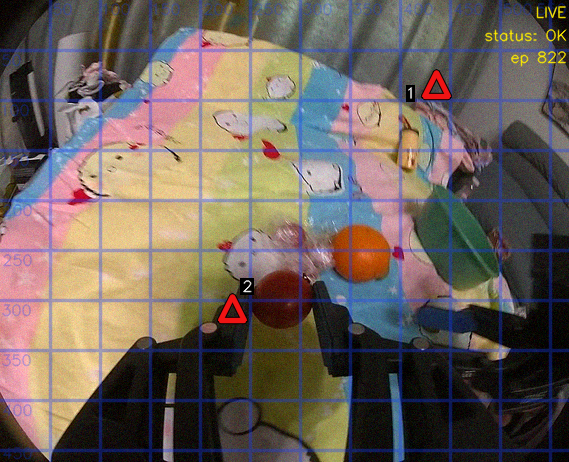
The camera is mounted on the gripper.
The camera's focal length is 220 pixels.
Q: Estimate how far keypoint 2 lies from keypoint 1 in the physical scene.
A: approximately 162.2 centimetres
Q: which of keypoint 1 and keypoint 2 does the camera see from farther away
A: keypoint 1
